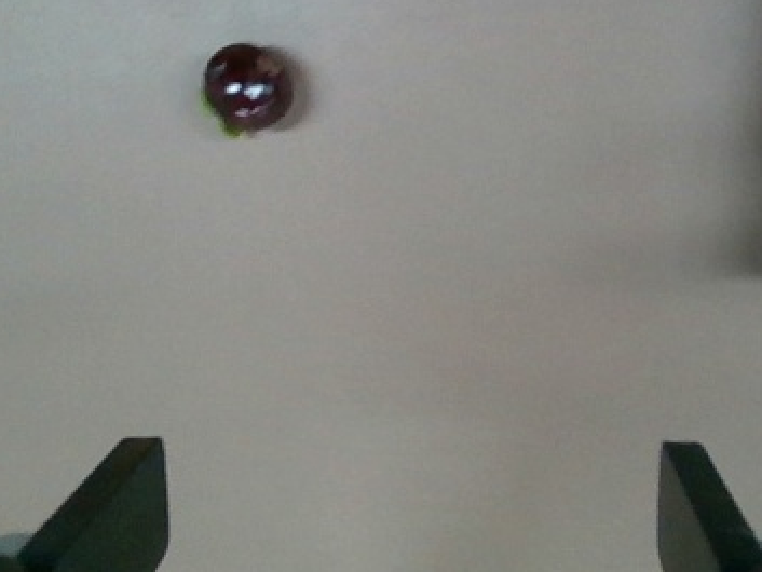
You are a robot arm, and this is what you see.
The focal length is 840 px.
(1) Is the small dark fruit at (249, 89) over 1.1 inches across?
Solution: yes
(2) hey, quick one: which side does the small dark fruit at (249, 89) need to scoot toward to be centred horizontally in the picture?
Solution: right
